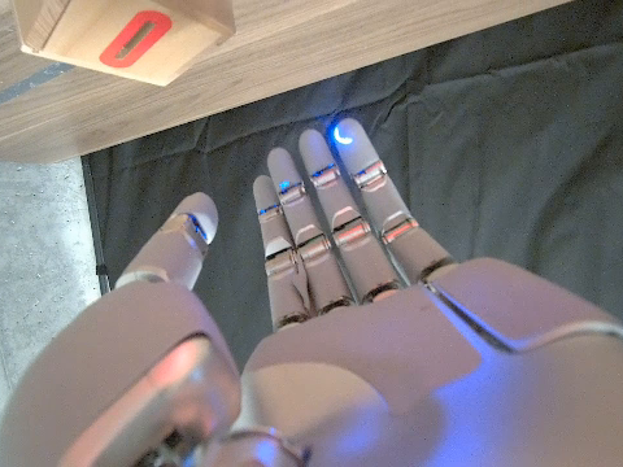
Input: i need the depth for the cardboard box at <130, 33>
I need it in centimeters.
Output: 16.8cm
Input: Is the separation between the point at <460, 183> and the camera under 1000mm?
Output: yep
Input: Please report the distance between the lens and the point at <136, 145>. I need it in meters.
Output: 0.645m
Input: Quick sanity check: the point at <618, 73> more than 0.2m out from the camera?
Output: yep
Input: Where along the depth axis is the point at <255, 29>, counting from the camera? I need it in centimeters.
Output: 33.7cm
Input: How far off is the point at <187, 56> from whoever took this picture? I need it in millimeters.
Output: 202mm
